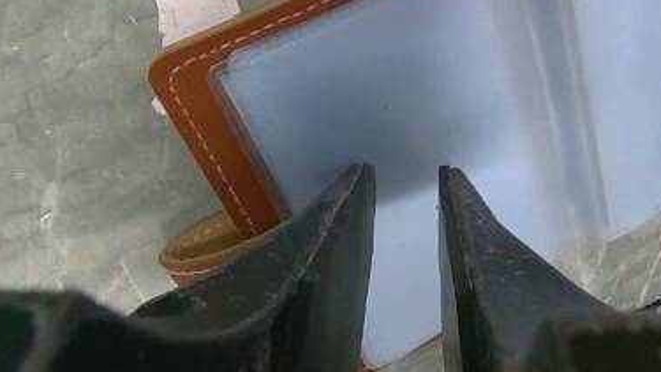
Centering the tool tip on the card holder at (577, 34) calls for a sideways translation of 3cm to the right.
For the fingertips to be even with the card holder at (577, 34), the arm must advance 4cm.
